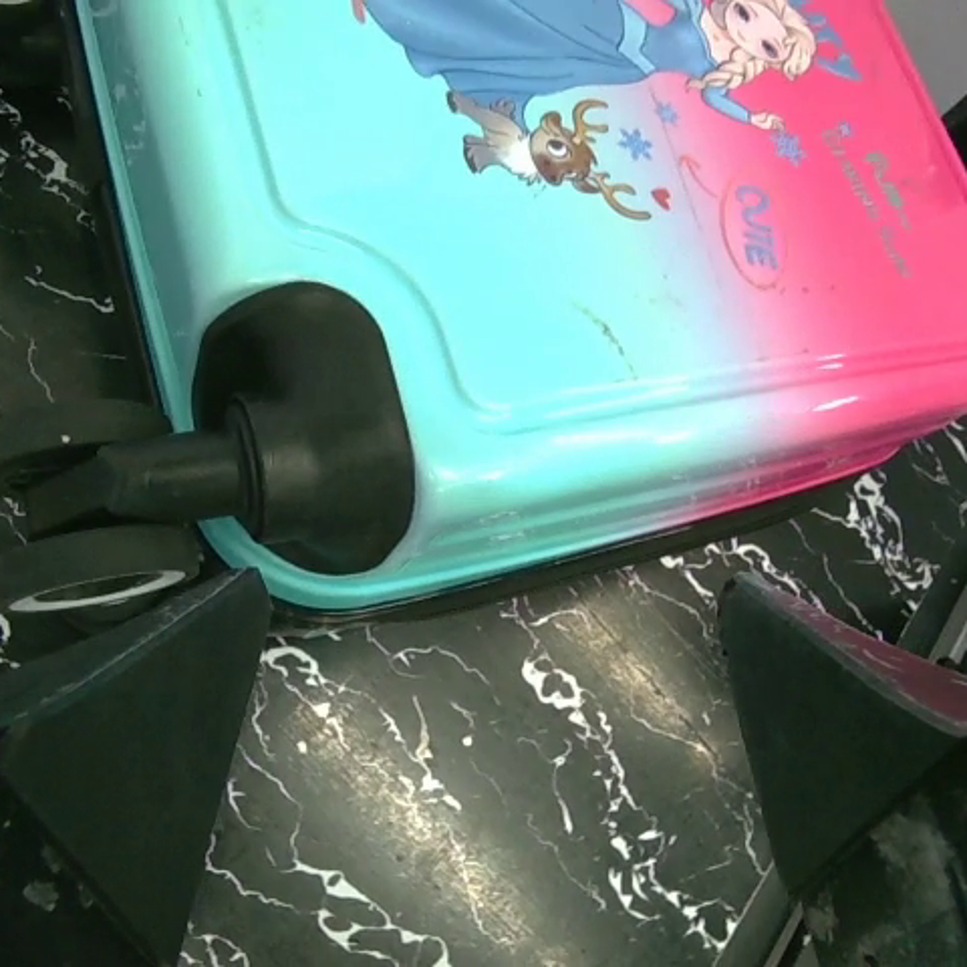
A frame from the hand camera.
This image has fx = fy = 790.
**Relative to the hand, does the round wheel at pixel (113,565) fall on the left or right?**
left

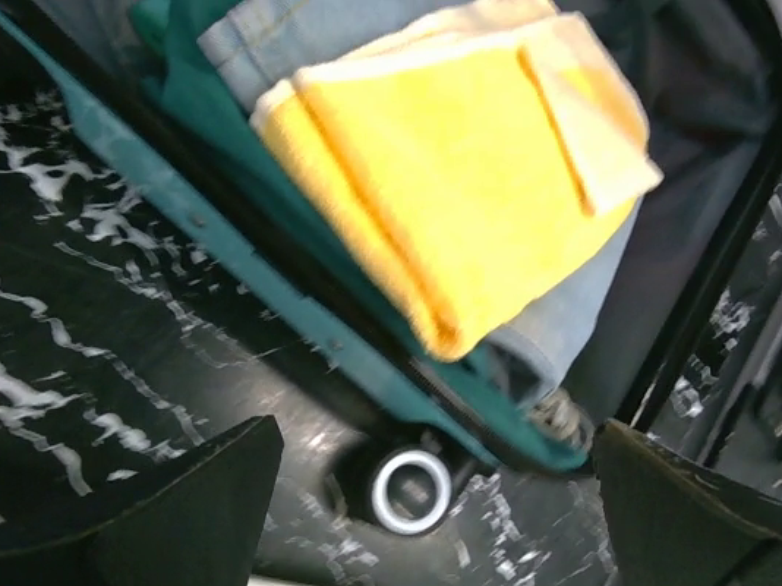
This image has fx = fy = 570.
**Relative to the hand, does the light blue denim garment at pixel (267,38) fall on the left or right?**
left

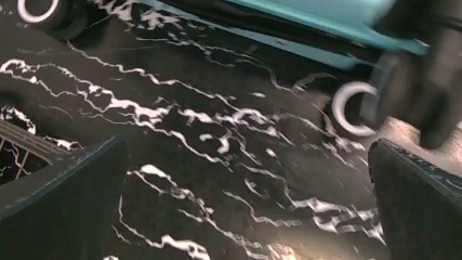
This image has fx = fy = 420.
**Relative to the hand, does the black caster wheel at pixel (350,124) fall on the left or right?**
right

